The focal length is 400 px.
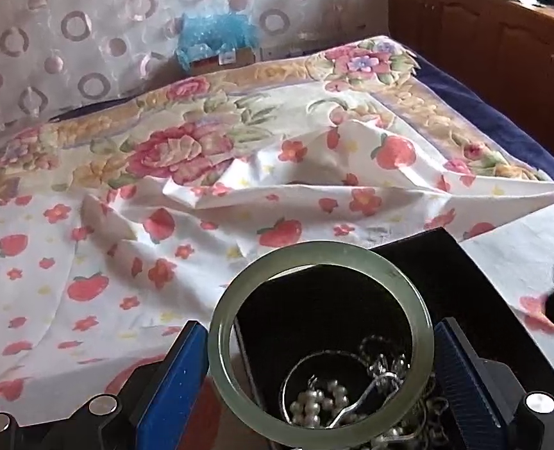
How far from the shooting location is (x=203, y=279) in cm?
59.5

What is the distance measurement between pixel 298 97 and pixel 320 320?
959mm

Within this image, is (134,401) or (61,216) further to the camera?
(61,216)

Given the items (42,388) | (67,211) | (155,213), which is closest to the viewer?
(42,388)

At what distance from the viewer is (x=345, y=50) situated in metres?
1.25

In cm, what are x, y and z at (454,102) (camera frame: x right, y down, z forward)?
(49.5, -35.0, 99.5)

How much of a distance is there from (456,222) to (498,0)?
4.327 ft

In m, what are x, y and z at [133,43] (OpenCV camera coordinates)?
(-0.705, -0.854, 1.651)

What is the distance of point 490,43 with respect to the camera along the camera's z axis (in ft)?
4.44

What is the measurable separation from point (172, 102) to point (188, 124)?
0.15m

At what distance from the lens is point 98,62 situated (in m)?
1.64

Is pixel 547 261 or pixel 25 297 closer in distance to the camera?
pixel 547 261

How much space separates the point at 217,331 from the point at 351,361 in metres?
0.11

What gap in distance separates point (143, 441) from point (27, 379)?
231 millimetres

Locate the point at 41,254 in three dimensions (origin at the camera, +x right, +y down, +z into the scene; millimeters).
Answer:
(-478, 58, 693)

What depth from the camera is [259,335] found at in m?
0.21

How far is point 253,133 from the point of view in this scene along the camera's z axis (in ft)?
3.18

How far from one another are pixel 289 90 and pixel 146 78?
3.328ft

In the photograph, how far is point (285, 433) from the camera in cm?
10.7

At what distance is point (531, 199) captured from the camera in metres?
0.40

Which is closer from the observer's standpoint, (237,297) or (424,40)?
(237,297)

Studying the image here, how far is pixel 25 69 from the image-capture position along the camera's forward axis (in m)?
1.50

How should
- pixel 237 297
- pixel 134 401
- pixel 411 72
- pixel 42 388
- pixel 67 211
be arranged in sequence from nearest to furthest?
pixel 134 401, pixel 237 297, pixel 42 388, pixel 67 211, pixel 411 72
